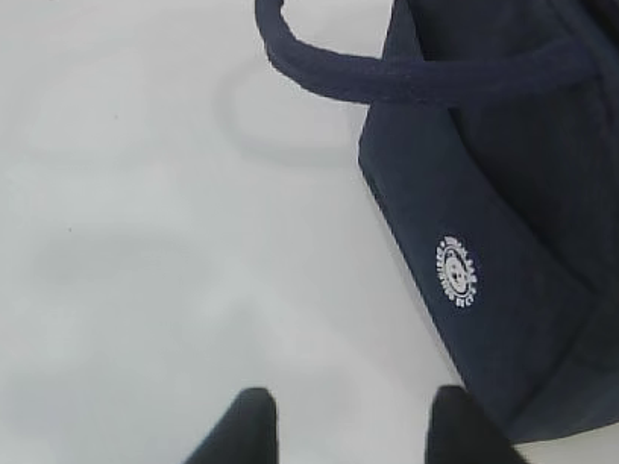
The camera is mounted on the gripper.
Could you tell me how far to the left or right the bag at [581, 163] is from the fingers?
The lateral move that lines the hand up with the bag at [581, 163] is 3.3 in to the right.
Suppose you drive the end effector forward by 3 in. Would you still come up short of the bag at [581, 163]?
Yes.
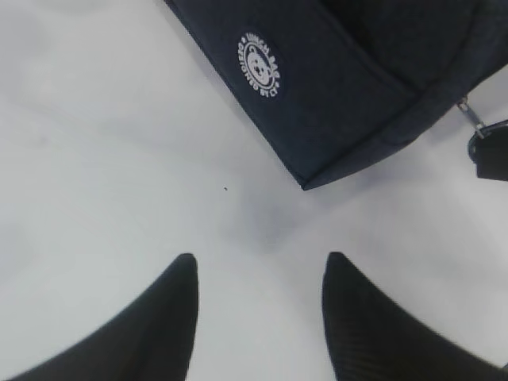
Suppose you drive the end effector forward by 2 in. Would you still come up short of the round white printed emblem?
Yes.
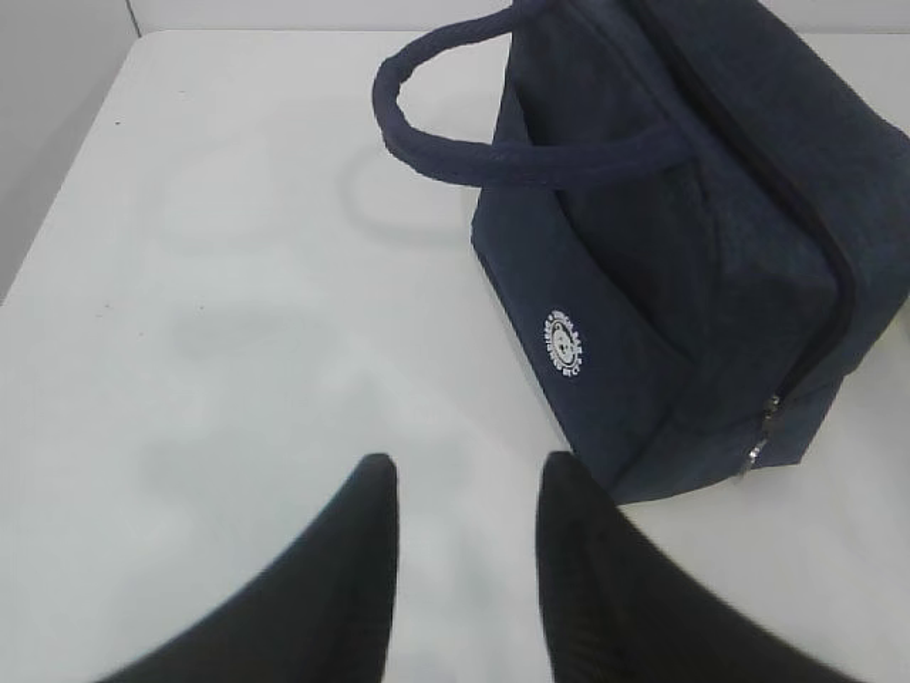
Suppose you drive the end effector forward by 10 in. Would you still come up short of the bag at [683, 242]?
No.
